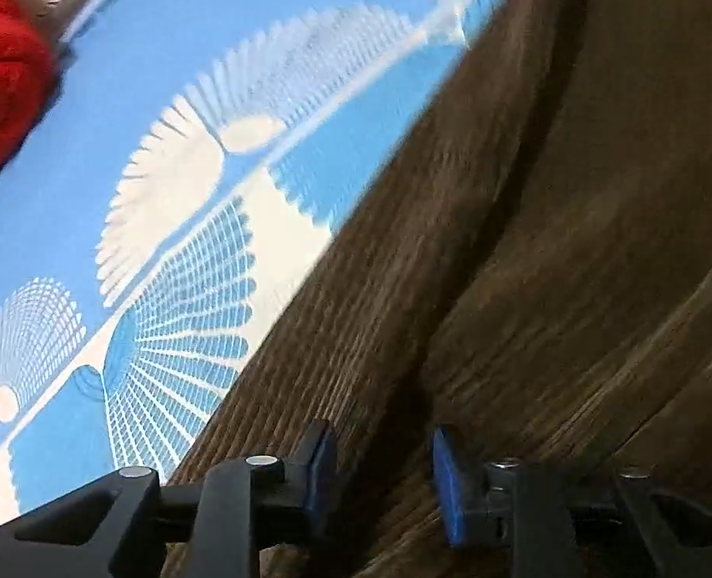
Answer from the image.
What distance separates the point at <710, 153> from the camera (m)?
Somewhere near 0.191 m.
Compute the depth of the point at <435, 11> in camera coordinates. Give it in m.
I'd say 0.358 m.
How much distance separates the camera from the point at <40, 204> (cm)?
The camera is 56.4 cm from the point at <40, 204>.
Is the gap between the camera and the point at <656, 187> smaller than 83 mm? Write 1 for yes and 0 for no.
0
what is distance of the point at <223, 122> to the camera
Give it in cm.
Roughly 42.8 cm.
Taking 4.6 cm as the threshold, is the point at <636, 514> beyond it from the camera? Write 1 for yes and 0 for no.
1
